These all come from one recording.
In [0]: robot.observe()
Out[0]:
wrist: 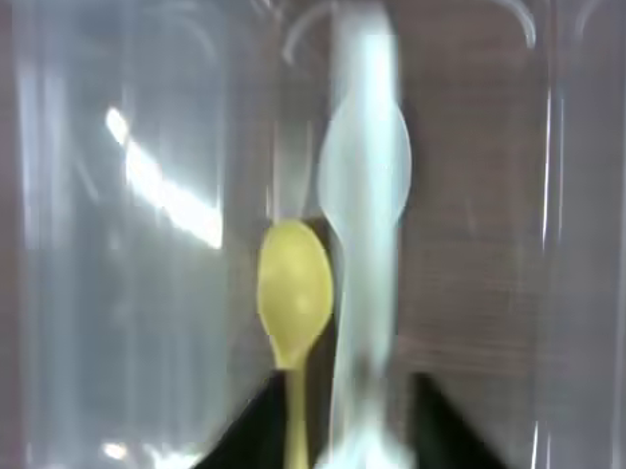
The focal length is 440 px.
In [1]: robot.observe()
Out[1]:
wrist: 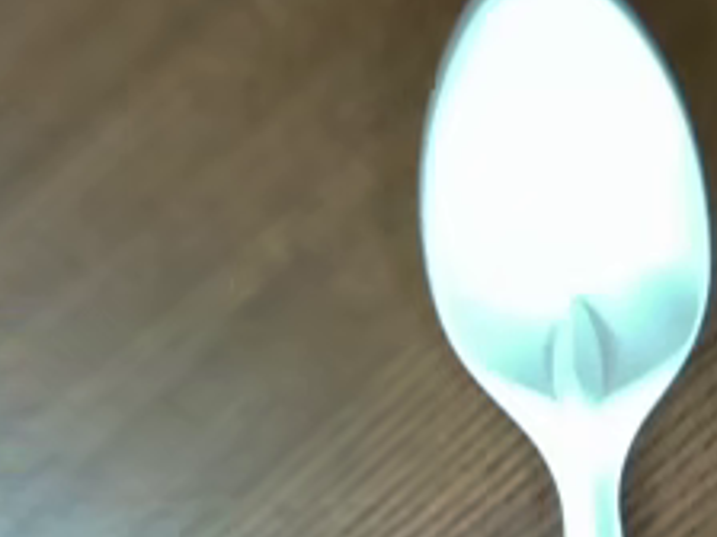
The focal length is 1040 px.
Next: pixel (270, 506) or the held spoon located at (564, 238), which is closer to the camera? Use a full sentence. Out of pixel (270, 506) and the held spoon located at (564, 238), closest to the camera is the held spoon located at (564, 238).
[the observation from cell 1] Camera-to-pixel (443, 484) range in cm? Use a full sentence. The z-distance from the camera to pixel (443, 484) is 15.5cm.
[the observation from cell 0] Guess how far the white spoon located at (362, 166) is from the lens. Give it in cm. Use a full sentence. The white spoon located at (362, 166) lies at roughly 17.5cm from the camera.
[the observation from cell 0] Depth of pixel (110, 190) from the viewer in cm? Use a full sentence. Along the camera's viewing axis, pixel (110, 190) is 21.9cm out.
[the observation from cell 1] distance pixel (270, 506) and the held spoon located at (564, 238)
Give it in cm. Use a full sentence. A string stretched from pixel (270, 506) to the held spoon located at (564, 238) would measure 6.2cm.
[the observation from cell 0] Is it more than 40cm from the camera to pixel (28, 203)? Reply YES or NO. NO.
